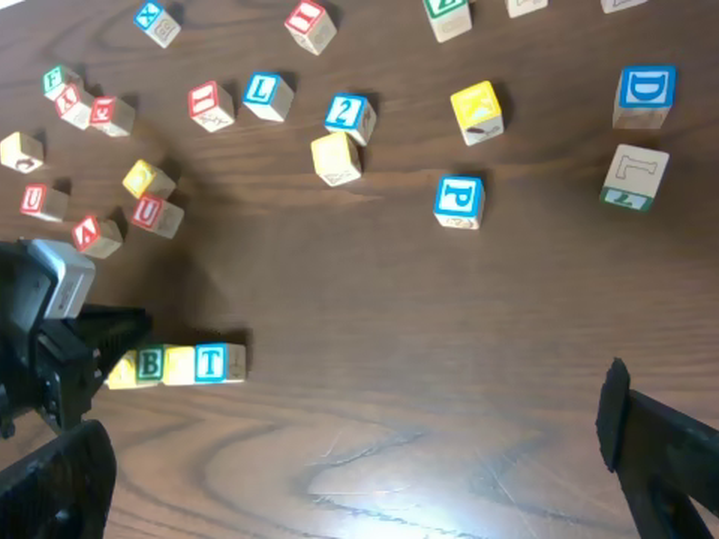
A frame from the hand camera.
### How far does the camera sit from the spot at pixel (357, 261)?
about 39.3 centimeters

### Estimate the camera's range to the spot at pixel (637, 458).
about 8.5 centimeters

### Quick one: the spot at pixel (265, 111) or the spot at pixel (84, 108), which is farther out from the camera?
the spot at pixel (84, 108)

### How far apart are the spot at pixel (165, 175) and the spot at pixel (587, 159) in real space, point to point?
about 36.5 centimeters

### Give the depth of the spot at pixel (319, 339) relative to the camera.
about 38.9 centimeters

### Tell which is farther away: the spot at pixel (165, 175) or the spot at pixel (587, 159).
the spot at pixel (165, 175)

